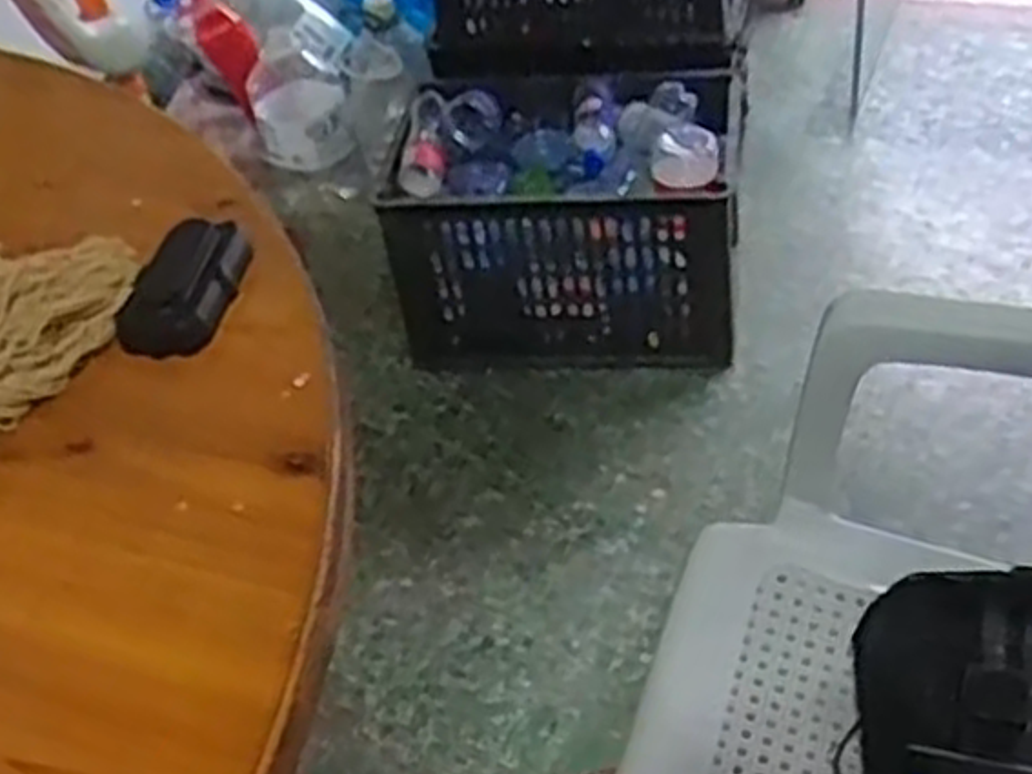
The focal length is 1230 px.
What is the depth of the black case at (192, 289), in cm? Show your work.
Endpoints: (226, 220), (149, 358)
Physical size: about 8.9 cm
Size in pixels = sqrt((226 - 149)^2 + (358 - 220)^2) = 158 px
Depth = focal length * physical size / size in pixels = 1230 * 8.9 / 158 = 69.3 cm
